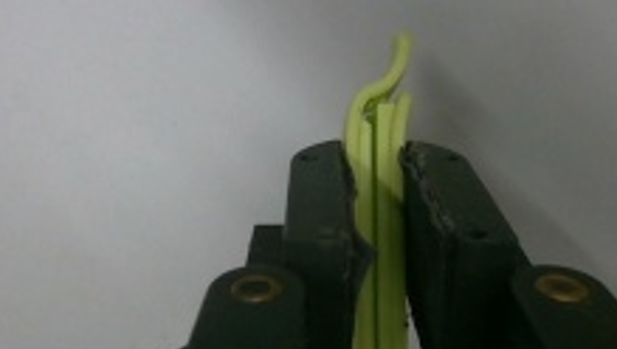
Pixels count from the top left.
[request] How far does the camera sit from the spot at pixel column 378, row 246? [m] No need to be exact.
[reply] ~0.09 m
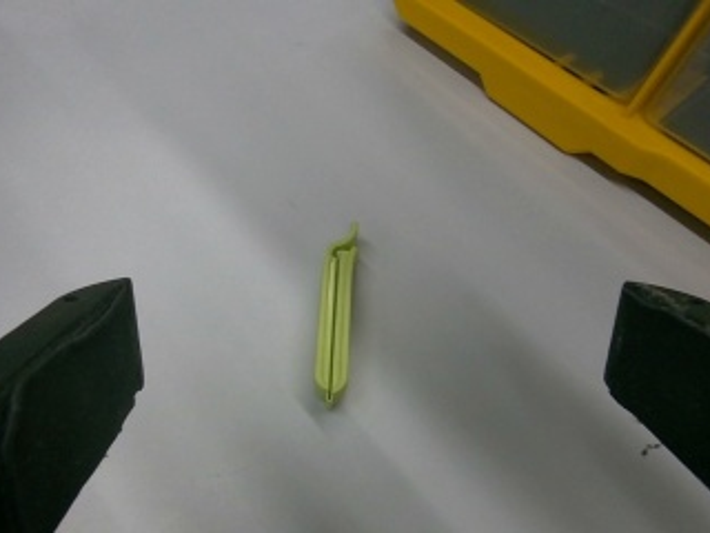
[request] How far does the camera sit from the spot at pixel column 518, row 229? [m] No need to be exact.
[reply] ~0.20 m
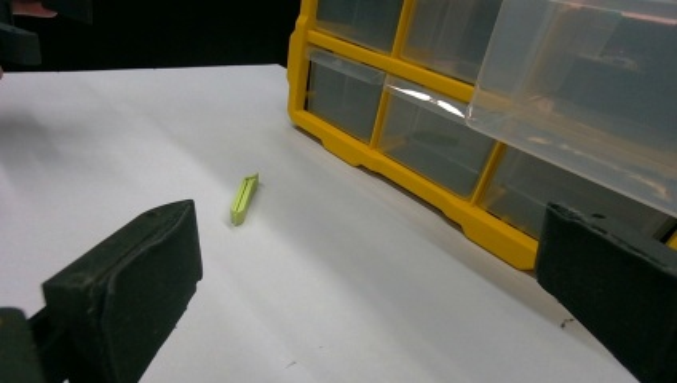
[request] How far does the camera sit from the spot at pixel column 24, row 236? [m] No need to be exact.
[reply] ~0.22 m
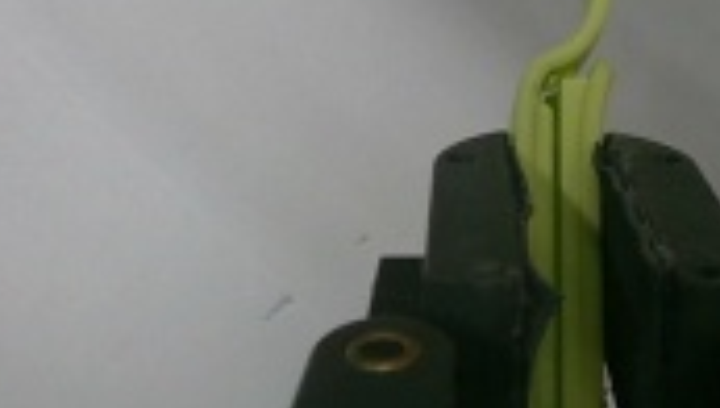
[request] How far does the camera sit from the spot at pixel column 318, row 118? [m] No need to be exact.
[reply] ~0.17 m
